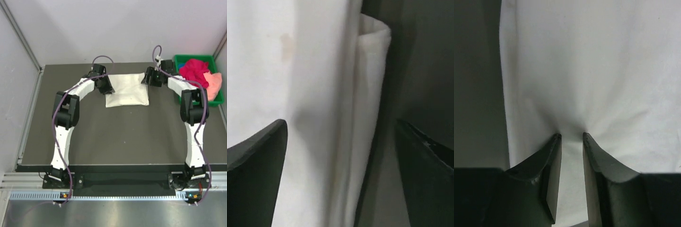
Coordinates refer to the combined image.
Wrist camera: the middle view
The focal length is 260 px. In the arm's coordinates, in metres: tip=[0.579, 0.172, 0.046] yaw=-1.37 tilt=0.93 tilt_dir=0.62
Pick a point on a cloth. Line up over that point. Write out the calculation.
Cloth: at (233, 26)
Where the gripper would land: (340, 125)
Gap right in the image ≈ -0.081 m
Gap up in the image ≈ 0.061 m
Image right, in the arm's axes = (cos(yaw), sin(yaw)) = (cos(-1.37), sin(-1.37)) = (0.199, -0.980)
Image up, in the arm's axes = (-sin(yaw), cos(yaw)) = (0.980, 0.199)
Move = gap right * image right + gap up * image up = -0.081 * (0.199, -0.980) + 0.061 * (0.980, 0.199) = (0.044, 0.092) m
Target = tip + move = (0.579, 0.172) + (0.044, 0.092) = (0.623, 0.264) m
Length of the move = sqrt(0.044^2 + 0.092^2) = 0.102 m
Already lined up (within 0.02 m)? 0.102 >= 0.02, so no
